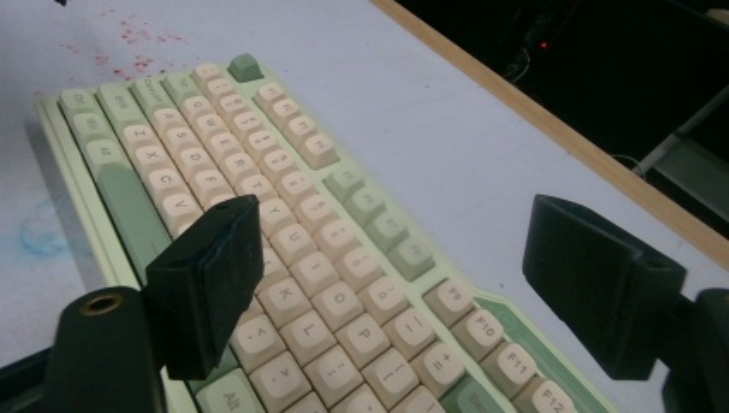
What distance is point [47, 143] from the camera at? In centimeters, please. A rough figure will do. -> 22 cm
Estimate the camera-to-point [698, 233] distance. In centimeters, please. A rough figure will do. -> 36 cm
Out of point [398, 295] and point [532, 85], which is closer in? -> Point [398, 295]
